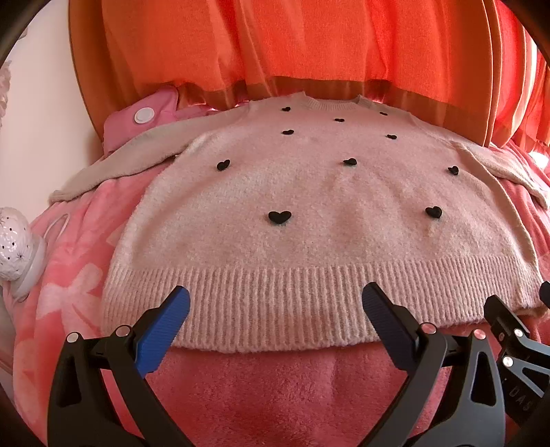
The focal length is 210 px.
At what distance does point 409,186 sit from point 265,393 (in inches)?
9.25

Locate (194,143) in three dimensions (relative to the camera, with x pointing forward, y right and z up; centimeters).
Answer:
(30.3, -12.9, 13.2)

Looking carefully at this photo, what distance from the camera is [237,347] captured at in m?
0.110

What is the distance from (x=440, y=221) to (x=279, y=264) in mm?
160

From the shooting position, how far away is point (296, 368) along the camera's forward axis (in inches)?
4.16

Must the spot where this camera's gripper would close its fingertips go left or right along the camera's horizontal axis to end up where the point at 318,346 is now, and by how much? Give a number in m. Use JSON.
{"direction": "right", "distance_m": 0.025}

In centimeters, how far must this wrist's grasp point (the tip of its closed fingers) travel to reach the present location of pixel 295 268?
2.2

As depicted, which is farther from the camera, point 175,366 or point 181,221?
point 181,221

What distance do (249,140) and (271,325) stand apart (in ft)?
0.870

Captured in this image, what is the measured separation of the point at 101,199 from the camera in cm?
25.8

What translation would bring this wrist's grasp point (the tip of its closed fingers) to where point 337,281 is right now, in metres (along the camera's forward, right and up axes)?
(0.006, 0.043, -0.003)

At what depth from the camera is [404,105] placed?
0.369 metres

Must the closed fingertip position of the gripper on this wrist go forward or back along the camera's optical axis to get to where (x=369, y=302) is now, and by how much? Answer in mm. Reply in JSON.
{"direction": "back", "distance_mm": 31}

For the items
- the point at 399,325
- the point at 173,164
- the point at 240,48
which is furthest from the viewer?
the point at 240,48

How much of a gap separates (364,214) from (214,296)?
5.49 inches

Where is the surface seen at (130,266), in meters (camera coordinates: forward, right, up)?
(0.154, -0.128, -0.036)

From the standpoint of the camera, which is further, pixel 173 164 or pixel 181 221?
pixel 173 164

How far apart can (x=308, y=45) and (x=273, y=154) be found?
322mm

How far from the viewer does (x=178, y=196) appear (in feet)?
0.710

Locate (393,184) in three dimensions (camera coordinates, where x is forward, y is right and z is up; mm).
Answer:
(204, 130, 46)

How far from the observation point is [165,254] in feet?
0.529

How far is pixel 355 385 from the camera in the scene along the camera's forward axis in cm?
9.4

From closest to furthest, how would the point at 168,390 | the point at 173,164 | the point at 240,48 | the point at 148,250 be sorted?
the point at 168,390 < the point at 148,250 < the point at 173,164 < the point at 240,48

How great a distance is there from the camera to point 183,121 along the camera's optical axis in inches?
15.43

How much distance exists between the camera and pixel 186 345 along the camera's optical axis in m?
0.113

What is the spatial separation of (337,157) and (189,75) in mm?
423

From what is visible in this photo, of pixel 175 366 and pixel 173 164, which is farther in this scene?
pixel 173 164
